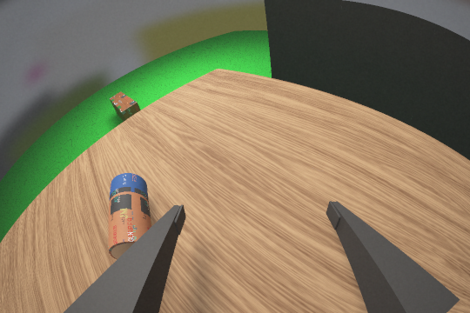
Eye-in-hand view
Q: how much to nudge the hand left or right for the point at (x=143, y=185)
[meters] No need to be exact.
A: Best guess: 0.09 m to the left.
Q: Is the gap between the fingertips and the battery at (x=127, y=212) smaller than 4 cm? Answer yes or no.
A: No
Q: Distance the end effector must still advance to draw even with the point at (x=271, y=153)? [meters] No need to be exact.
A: 0.06 m forward.
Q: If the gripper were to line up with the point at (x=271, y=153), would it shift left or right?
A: It's right for the point at (x=271, y=153).
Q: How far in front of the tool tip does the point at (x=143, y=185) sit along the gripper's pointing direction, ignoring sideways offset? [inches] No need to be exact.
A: 1 in more.
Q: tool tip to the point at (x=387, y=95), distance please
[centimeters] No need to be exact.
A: 40 cm.
